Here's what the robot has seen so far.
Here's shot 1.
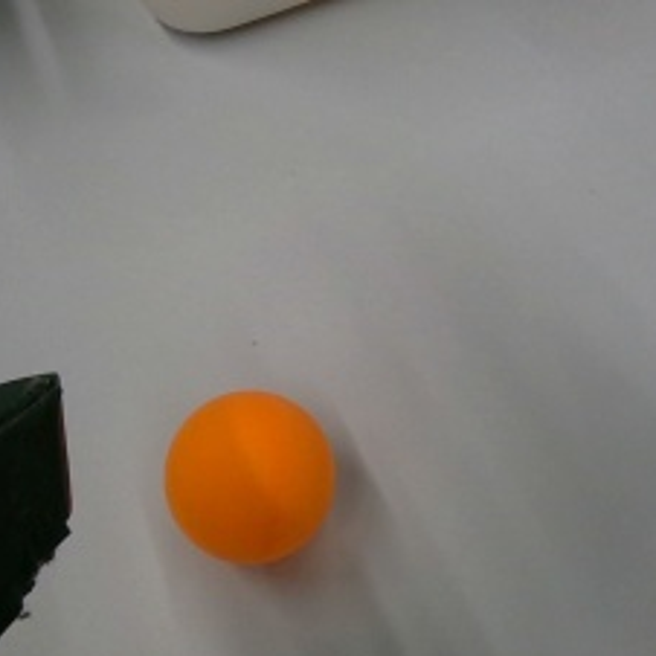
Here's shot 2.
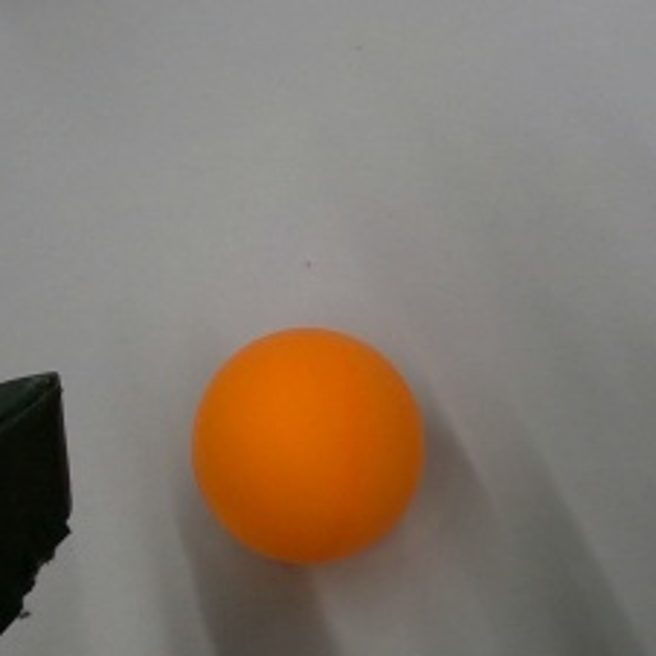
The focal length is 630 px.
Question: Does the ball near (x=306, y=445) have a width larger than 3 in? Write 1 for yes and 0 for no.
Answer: 0

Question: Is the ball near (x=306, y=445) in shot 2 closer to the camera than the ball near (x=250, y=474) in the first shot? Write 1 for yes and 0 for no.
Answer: 1

